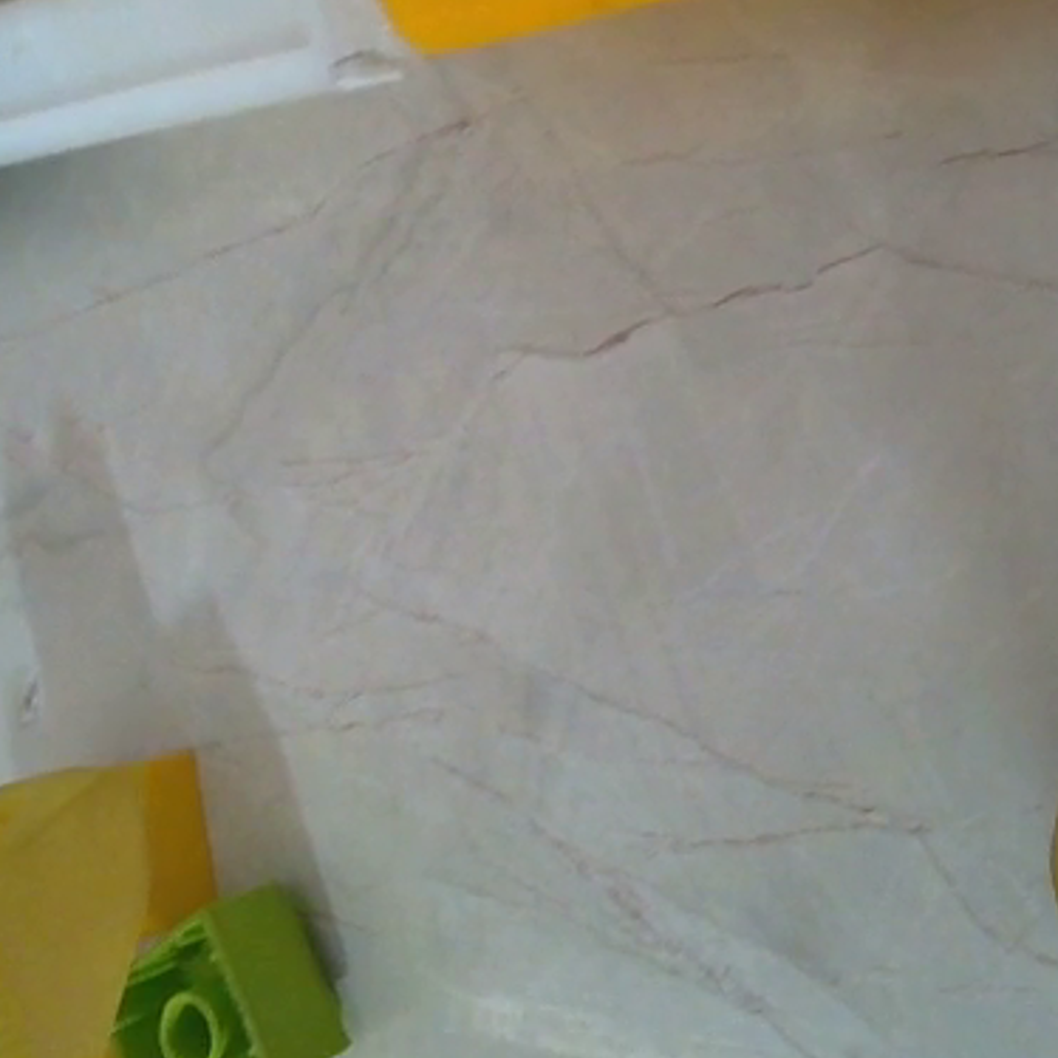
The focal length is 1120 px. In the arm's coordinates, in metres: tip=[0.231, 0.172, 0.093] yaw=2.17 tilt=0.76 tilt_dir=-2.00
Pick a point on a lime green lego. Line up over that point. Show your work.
Lime green lego: at (230, 1000)
Spot straight below the gripper: (837, 719)
Offset right in the image ≈ -0.102 m
Offset up in the image ≈ -0.049 m
Image right, in the arm's axes = (cos(yaw), sin(yaw)) = (cos(2.17), sin(2.17)) = (-0.564, 0.826)
Image up, in the arm's axes = (-sin(yaw), cos(yaw)) = (-0.826, -0.564)
Move = offset right × image right + offset up × image up = -0.102 × (-0.564, 0.826) + (-0.049) × (-0.826, -0.564) = (0.098, -0.057) m
Target = tip + move = (0.231, 0.172) + (0.098, -0.057) = (0.329, 0.115) m
Distance to move = √(0.098² + (-0.057)²) = 0.113 m
Lined up before the move (within 0.02 m)? 0.113 ≥ 0.02, so no
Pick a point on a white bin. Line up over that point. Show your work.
White bin: at (21, 9)
Spot straight below the gripper: (837, 719)
Offset right in the image ≈ -0.130 m
Offset up in the image ≈ 0.124 m
Image right, in the arm's axes = (cos(yaw), sin(yaw)) = (cos(2.17), sin(2.17)) = (-0.564, 0.826)
Image up, in the arm's axes = (-sin(yaw), cos(yaw)) = (-0.826, -0.564)
Move = offset right × image right + offset up × image up = -0.130 × (-0.564, 0.826) + 0.124 × (-0.826, -0.564) = (-0.029, -0.177) m
Target = tip + move = (0.231, 0.172) + (-0.029, -0.177) = (0.202, -0.005) m
Distance to move = √((-0.029)² + (-0.177)²) = 0.179 m
Lined up before the move (within 0.02 m)? 0.179 ≥ 0.02, so no
